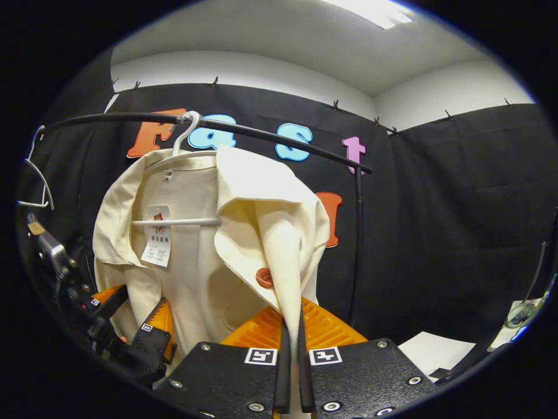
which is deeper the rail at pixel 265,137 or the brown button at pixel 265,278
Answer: the rail
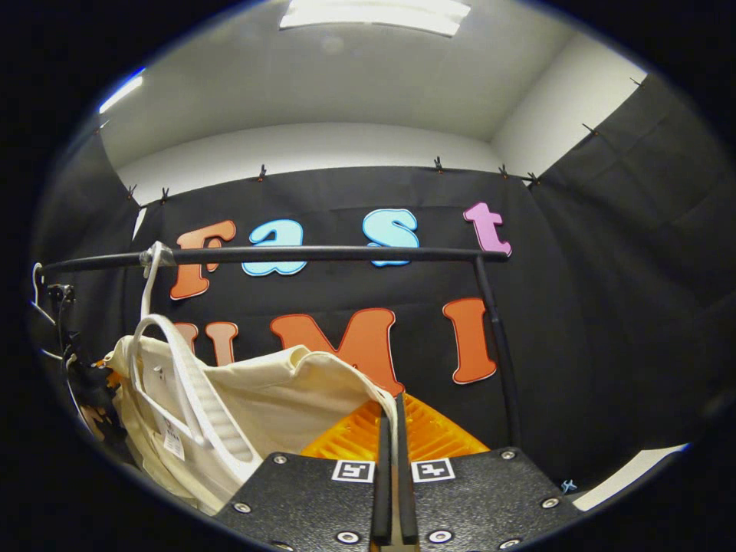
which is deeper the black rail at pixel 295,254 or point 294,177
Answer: point 294,177
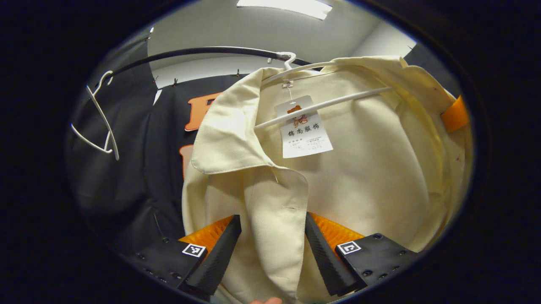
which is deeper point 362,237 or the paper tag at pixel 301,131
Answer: the paper tag at pixel 301,131
